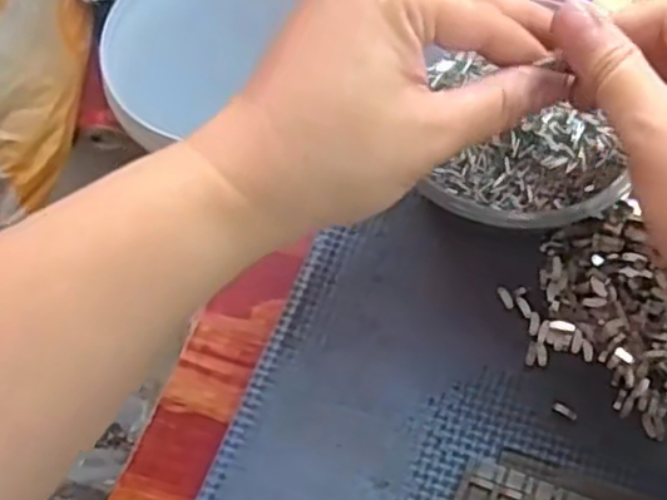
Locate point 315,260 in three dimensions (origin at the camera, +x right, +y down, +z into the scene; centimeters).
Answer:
(-0.6, 0.5, 36.0)

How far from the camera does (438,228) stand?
0.357m

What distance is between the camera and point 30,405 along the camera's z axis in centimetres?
24.6

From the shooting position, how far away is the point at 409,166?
263 mm

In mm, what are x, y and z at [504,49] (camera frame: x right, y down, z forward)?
(58, -67, 279)

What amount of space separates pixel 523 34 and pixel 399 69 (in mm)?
55

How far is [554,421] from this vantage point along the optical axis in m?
0.318

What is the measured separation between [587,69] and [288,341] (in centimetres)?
15.9

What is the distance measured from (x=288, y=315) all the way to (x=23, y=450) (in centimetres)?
12.4

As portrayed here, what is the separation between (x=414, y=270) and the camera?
1.159ft

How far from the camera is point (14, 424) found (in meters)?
0.246

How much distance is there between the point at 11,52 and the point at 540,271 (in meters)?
0.688

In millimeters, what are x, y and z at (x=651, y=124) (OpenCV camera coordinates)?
(97, -38, 245)

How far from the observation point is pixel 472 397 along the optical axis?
1.065 feet

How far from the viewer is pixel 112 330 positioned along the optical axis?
25.0 cm

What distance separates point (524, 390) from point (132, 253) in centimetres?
16.2

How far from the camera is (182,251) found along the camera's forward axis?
0.253 metres
